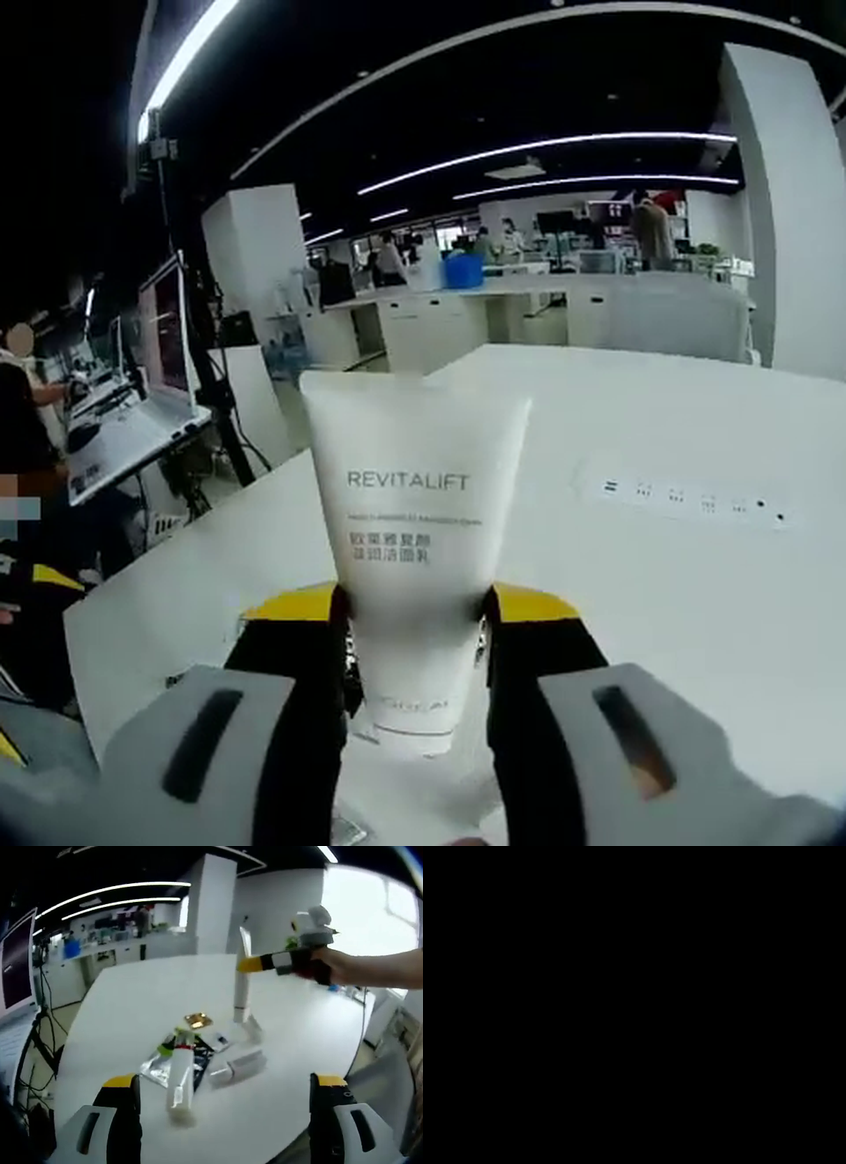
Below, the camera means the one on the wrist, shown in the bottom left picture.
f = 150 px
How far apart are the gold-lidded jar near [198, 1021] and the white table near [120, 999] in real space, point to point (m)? 0.321 m.
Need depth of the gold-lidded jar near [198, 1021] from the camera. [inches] 16.2 in.
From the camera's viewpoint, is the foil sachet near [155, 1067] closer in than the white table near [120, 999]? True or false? True.
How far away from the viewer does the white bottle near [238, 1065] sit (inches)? 10.0 in.
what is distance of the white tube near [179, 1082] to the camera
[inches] 8.1 in.
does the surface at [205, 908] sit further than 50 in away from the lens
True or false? True.
